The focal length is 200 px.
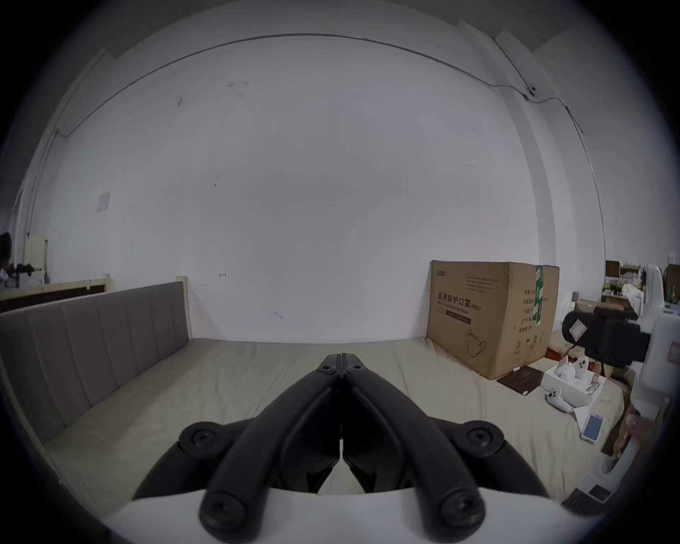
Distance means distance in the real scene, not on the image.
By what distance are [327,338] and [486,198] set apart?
5.063 feet

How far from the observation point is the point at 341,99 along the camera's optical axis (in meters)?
1.068

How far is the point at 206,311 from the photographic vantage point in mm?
1035

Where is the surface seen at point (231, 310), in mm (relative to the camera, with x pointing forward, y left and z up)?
(1057, 639, -219)

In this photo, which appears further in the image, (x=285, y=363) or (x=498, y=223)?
(x=498, y=223)

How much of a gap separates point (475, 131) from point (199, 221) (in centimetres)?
221.2

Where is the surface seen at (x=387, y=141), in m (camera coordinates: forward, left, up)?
(1.122, -0.311, 0.870)

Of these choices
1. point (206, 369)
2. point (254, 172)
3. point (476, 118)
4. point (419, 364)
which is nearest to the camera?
point (206, 369)

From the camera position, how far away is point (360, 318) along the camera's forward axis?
115.8 cm

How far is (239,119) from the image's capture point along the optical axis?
988mm

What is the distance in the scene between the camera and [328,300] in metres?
1.128

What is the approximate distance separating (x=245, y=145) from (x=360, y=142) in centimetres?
72.8

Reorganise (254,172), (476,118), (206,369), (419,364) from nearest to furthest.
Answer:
(206,369)
(419,364)
(254,172)
(476,118)

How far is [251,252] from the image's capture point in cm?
105.8

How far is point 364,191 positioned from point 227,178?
33.18 inches

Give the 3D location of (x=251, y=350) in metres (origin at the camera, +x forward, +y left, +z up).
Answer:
(0.949, 0.471, -0.411)

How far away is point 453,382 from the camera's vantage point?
0.653m

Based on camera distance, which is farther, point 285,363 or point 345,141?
point 345,141

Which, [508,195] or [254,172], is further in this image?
[508,195]

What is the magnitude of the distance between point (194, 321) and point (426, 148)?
6.309 ft

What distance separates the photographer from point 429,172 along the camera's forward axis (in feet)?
3.824

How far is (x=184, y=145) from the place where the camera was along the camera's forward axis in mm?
940

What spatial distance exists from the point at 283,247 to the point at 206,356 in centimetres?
71.7
